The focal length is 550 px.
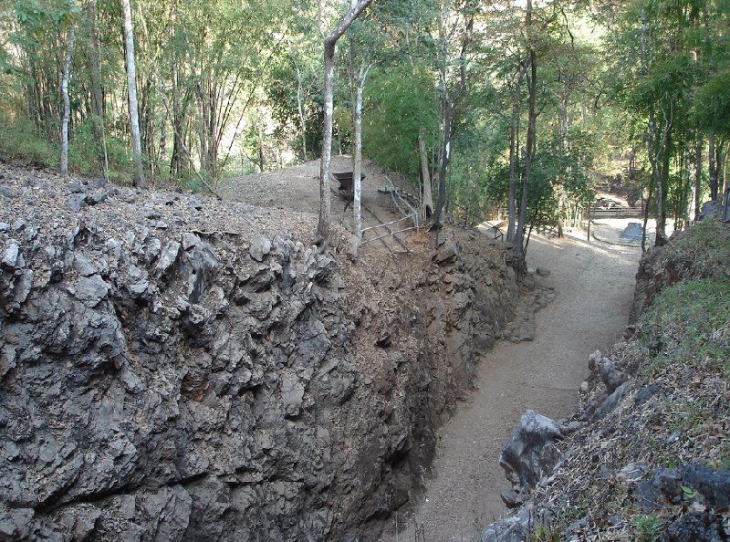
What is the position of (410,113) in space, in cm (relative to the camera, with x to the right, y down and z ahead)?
(124, -433, 1523)

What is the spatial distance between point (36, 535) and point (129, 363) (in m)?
2.06

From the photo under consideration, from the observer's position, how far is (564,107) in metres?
23.0

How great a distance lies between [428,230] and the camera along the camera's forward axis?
15812 millimetres

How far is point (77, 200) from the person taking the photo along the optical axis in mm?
8320

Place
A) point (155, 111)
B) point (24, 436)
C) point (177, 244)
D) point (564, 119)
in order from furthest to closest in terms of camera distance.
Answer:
point (564, 119) → point (155, 111) → point (177, 244) → point (24, 436)

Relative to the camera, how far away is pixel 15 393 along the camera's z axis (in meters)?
6.01

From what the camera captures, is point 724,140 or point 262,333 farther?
point 724,140

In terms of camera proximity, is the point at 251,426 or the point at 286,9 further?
the point at 286,9

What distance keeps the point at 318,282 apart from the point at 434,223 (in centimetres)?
610

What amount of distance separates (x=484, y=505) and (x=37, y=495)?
25.9 ft

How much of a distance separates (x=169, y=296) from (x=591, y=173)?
23.3 metres

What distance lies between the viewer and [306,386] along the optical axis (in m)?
9.38

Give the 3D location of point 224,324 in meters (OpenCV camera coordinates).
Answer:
(-2.15, 0.82, 8.48)

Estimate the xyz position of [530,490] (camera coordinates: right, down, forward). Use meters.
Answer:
(1.83, 2.42, 6.12)

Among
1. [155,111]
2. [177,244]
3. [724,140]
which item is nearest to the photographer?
[177,244]

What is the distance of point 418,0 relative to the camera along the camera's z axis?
40.3ft

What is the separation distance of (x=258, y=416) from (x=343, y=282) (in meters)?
3.75

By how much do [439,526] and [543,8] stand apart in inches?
591

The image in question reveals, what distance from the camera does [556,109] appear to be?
23.6 meters

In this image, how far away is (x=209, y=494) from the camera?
7406mm

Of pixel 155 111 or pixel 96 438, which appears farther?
pixel 155 111

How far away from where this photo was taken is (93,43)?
11891 millimetres
